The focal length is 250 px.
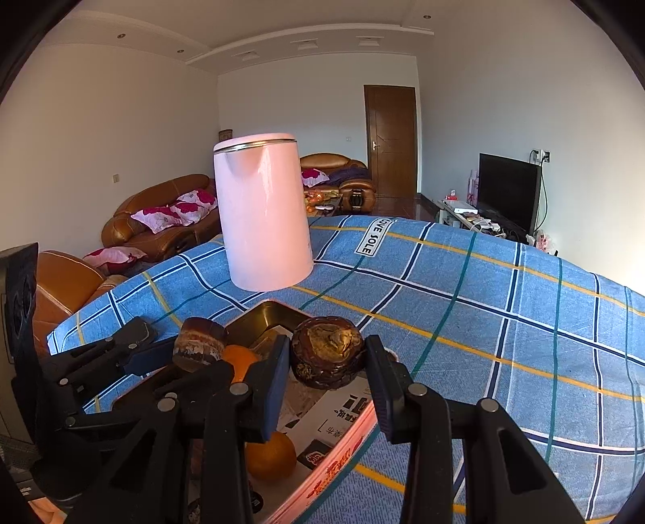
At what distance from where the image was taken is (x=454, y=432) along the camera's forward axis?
0.204ft

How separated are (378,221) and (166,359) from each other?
375 mm

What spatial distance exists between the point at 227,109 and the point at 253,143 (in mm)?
4588

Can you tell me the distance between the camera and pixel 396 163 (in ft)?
12.685

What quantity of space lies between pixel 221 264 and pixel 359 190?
2.975 metres

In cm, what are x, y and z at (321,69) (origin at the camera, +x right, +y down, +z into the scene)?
(-5.9, -347.5, 306.2)

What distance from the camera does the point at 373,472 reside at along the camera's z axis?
133mm

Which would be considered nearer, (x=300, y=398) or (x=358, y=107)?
(x=300, y=398)

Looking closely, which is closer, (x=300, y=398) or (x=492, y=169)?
(x=300, y=398)

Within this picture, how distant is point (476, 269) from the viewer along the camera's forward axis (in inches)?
11.91

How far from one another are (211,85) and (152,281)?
471.6 centimetres

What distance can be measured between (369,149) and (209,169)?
272.6cm

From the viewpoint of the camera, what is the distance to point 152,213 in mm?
1848

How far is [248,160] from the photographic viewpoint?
26.6 centimetres

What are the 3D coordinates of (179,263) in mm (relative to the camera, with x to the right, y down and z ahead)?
(-256, -25, 379)

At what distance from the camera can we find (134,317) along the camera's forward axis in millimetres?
285

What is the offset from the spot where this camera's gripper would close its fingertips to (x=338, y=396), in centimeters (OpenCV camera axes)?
(1.0, 6.5, 6.5)

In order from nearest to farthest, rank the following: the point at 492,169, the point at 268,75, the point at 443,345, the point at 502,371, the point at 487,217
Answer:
1. the point at 502,371
2. the point at 443,345
3. the point at 492,169
4. the point at 487,217
5. the point at 268,75

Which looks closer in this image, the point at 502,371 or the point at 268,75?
the point at 502,371

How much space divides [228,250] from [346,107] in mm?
4160

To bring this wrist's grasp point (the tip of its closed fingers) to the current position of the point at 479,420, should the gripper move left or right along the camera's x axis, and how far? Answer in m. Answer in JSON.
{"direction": "right", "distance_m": 0.048}

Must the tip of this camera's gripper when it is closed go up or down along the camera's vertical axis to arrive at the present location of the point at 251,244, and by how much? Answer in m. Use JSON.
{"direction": "up", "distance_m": 0.082}

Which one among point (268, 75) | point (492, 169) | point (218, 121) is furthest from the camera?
point (218, 121)

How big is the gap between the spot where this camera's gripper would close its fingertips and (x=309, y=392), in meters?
0.096

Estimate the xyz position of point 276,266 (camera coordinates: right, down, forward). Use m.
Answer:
(-0.069, -0.016, 0.344)

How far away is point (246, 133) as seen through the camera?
3668 mm

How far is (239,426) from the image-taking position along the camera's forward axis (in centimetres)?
6.3
